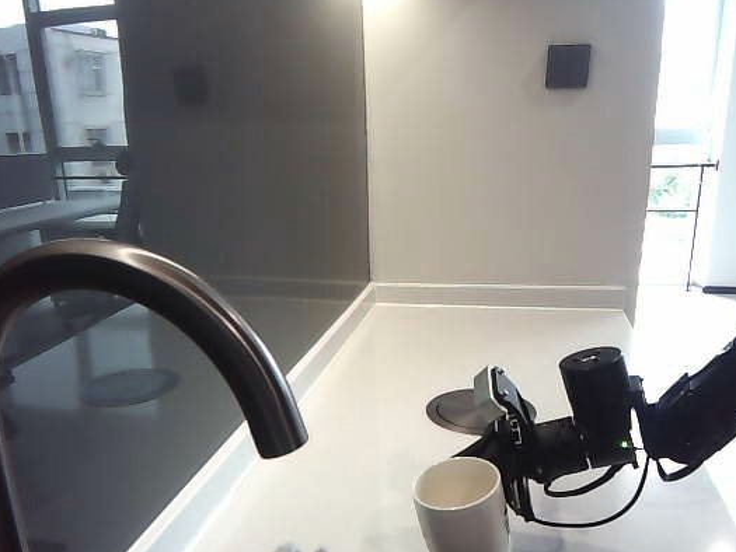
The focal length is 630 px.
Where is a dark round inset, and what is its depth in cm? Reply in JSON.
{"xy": [133, 385], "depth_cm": 65.3}
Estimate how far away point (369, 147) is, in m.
1.524
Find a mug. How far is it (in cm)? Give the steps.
Location: (457, 493)
Edge pixels: (420, 529), (506, 513)
Apparent size = sqrt((506 - 420)^2 + (529 - 513)^2) = 87 px
Actual size: about 8.7 cm
Depth = focal length * actual size / apparent size = 630 * 8.7 / 87 = 63.0 cm
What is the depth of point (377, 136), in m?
1.513
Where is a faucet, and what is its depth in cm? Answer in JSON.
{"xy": [121, 269], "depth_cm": 28.7}
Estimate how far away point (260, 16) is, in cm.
94.1
